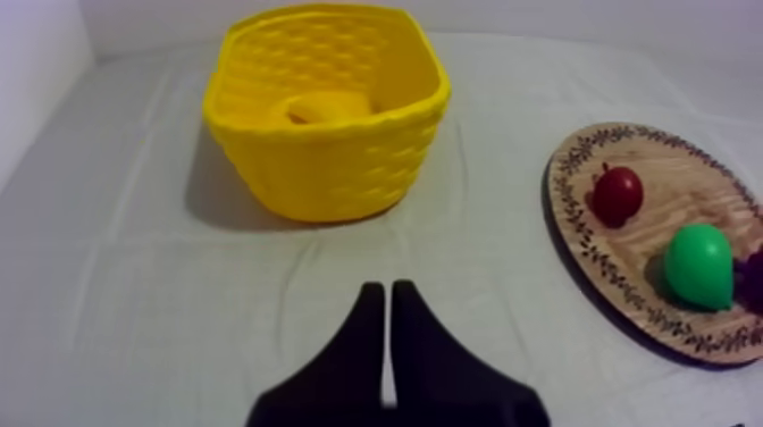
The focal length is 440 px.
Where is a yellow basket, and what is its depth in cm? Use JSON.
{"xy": [340, 182], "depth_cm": 33.5}
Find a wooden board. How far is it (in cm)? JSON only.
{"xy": [676, 182], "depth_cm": 43.7}
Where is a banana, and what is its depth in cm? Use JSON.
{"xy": [323, 107], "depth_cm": 49.5}
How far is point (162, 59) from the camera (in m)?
0.62
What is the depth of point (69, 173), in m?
0.43
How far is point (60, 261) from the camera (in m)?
0.34
